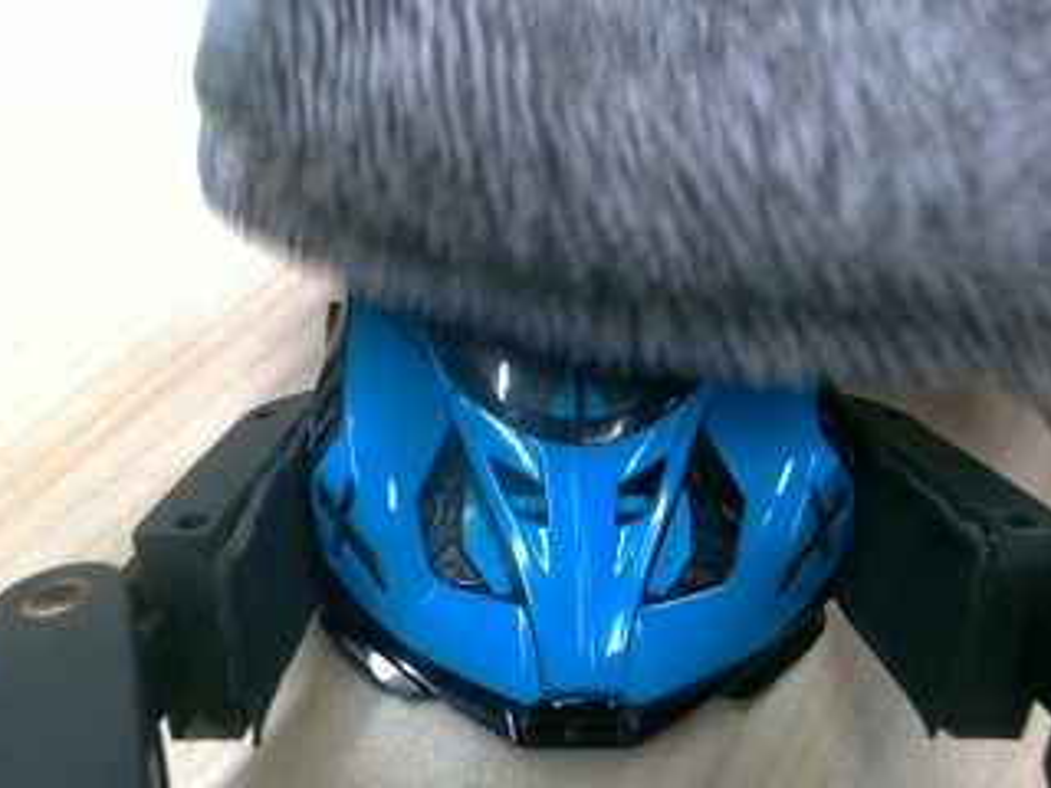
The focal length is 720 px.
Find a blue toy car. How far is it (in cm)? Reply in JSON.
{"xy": [582, 517], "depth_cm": 7.5}
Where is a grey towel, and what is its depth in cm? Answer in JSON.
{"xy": [757, 188], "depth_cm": 6.5}
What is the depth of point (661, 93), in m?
0.066
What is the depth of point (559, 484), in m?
0.076
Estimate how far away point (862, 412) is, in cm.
8.4
